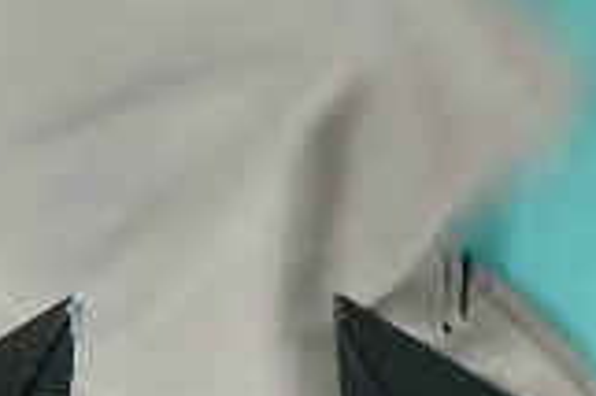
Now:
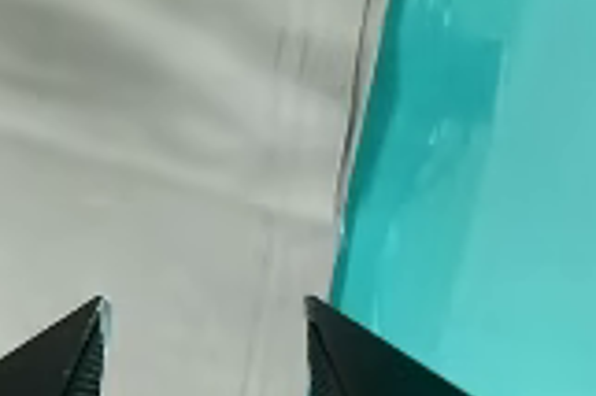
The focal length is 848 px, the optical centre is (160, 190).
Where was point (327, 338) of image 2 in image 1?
on the gripper
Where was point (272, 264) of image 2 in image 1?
out of view
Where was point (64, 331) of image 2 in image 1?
on the gripper
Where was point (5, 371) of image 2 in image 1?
on the gripper
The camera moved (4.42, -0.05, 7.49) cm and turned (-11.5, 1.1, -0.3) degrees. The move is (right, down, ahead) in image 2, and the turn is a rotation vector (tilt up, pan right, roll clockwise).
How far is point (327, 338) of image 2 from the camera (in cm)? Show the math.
Match in image 1: it moves with the camera, so can't triangulate
Depth ≈ 15.5 cm
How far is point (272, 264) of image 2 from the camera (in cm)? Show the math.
Match in image 1: out of view, so can't triangulate
Depth ≈ 27.5 cm
